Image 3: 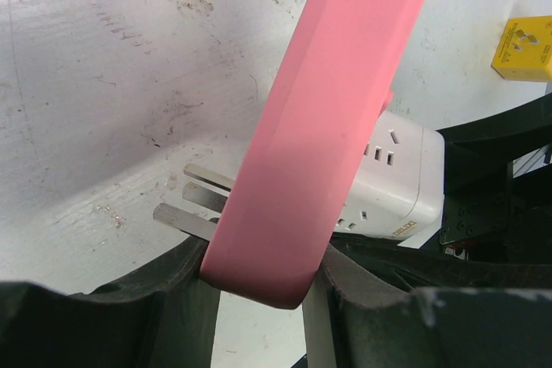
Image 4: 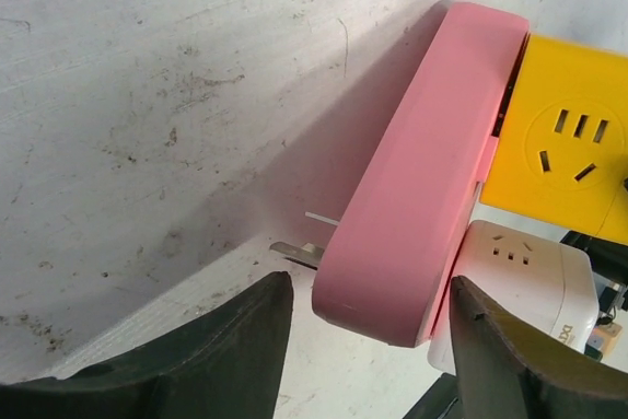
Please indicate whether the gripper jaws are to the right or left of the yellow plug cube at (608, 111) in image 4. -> left
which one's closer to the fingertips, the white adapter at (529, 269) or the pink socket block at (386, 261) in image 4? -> pink socket block
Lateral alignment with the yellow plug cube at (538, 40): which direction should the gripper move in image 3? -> right
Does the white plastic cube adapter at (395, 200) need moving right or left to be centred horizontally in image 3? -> left
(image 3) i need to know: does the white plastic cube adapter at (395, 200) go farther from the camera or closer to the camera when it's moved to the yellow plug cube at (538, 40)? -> farther
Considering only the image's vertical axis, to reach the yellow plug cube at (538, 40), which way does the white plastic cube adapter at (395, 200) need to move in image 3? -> up
